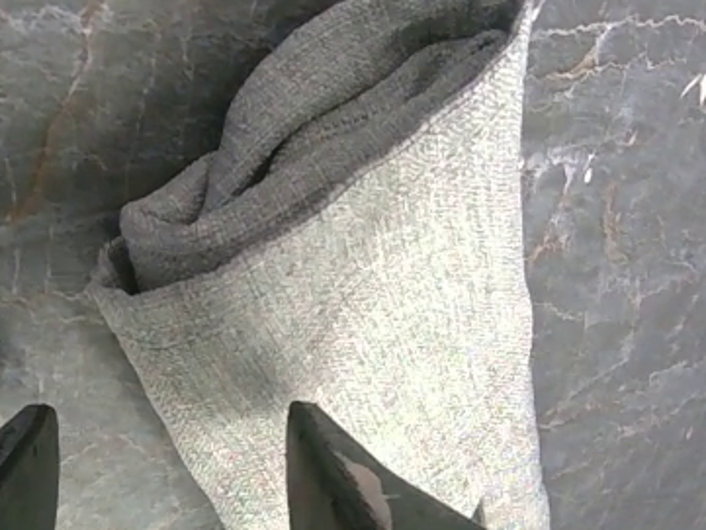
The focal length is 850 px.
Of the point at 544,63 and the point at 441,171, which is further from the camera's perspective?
the point at 544,63

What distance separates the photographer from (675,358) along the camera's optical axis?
0.311 m

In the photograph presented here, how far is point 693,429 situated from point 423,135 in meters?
0.259

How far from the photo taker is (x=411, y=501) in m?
0.101

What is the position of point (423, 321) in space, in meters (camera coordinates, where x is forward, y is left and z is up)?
(0.168, -0.013, -0.011)

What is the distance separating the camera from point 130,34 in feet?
0.432

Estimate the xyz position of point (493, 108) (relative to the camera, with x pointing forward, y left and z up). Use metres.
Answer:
(0.142, -0.021, 0.024)

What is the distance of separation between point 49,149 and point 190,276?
3.1 cm

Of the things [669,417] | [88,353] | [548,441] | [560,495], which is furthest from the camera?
[669,417]

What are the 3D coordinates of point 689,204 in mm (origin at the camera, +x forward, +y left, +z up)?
(268, -94, 17)

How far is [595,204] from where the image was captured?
0.777ft

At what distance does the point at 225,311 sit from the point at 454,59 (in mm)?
55

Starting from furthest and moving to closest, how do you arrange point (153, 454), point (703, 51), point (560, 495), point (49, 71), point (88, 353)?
point (560, 495) > point (703, 51) > point (153, 454) > point (88, 353) > point (49, 71)

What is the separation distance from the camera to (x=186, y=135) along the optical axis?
14.7 cm

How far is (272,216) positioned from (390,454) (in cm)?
7.1

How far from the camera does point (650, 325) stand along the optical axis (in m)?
0.288

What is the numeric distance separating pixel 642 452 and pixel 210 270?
247mm

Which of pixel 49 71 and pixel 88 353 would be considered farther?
pixel 88 353

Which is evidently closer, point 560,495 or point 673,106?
point 673,106

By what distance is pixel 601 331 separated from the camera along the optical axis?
0.270 metres

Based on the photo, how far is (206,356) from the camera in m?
0.137

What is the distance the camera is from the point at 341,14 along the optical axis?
0.473 ft

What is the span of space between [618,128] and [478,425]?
8.5 centimetres
